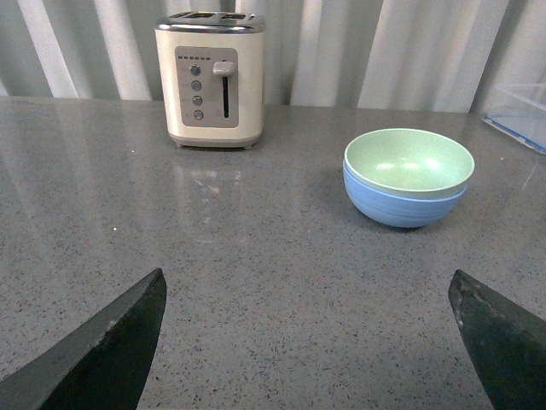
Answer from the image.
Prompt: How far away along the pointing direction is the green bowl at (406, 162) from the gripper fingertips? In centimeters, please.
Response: 33.3

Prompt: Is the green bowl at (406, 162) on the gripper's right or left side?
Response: right

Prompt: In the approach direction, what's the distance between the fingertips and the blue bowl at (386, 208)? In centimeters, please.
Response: 22.9

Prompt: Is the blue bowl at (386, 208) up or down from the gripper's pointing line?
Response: down

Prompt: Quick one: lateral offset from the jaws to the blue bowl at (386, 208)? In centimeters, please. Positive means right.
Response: 10.9

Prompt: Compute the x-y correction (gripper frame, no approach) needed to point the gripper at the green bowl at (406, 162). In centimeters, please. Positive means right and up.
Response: (16.4, -9.7)

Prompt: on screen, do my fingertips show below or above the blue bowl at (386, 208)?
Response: below

